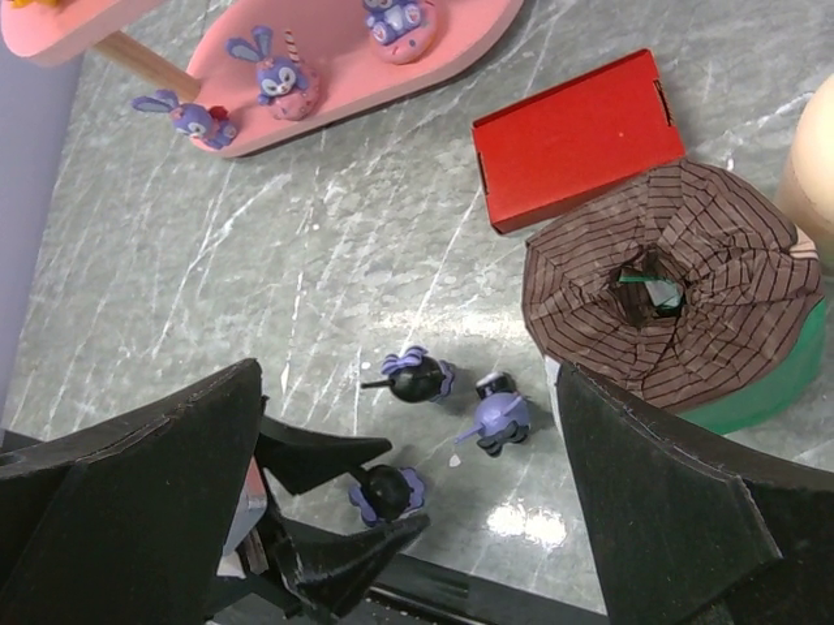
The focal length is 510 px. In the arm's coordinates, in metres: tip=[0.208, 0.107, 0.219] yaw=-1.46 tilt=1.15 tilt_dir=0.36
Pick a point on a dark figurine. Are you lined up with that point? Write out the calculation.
Dark figurine: at (418, 378)
Going straight down, the gripper lands at: (584, 398)
Error right in the picture ≈ -0.092 m
Error up in the picture ≈ 0.012 m
Picture right, in the arm's axes = (cos(yaw), sin(yaw)) = (cos(-1.46), sin(-1.46)) = (0.111, -0.994)
Picture up, in the arm's axes = (-sin(yaw), cos(yaw)) = (0.994, 0.111)
Move = error right · picture right + error up · picture up = -0.092 · (0.111, -0.994) + 0.012 · (0.994, 0.111) = (0.002, 0.093) m
Goal = tip + move = (0.208, 0.107) + (0.002, 0.093) = (0.210, 0.200) m
Length of the move = √(0.002² + 0.093²) = 0.093 m
Lined up (within 0.02 m)? 0.093 ≥ 0.02, so no
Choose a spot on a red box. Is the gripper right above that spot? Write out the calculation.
Red box: at (566, 143)
Going straight down, the gripper lands at: (584, 398)
Error right in the picture ≈ 0.004 m
Error up in the picture ≈ 0.167 m
Picture right, in the arm's axes = (cos(yaw), sin(yaw)) = (cos(-1.46), sin(-1.46)) = (0.111, -0.994)
Picture up, in the arm's axes = (-sin(yaw), cos(yaw)) = (0.994, 0.111)
Move = error right · picture right + error up · picture up = 0.004 · (0.111, -0.994) + 0.167 · (0.994, 0.111) = (0.166, 0.015) m
Goal = tip + move = (0.208, 0.107) + (0.166, 0.015) = (0.374, 0.122) m
Length of the move = √(0.166² + 0.015²) = 0.167 m
Lined up (within 0.02 m)? 0.167 ≥ 0.02, so no
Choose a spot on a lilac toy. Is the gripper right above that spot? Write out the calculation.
Lilac toy: at (198, 123)
Going straight down, the gripper lands at: (584, 398)
Error right in the picture ≈ -0.316 m
Error up in the picture ≈ 0.252 m
Picture right, in the arm's axes = (cos(yaw), sin(yaw)) = (cos(-1.46), sin(-1.46)) = (0.111, -0.994)
Picture up, in the arm's axes = (-sin(yaw), cos(yaw)) = (0.994, 0.111)
Move = error right · picture right + error up · picture up = -0.316 · (0.111, -0.994) + 0.252 · (0.994, 0.111) = (0.215, 0.342) m
Goal = tip + move = (0.208, 0.107) + (0.215, 0.342) = (0.423, 0.449) m
Length of the move = √(0.215² + 0.342²) = 0.404 m
Lined up (within 0.02 m)? 0.404 ≥ 0.02, so no
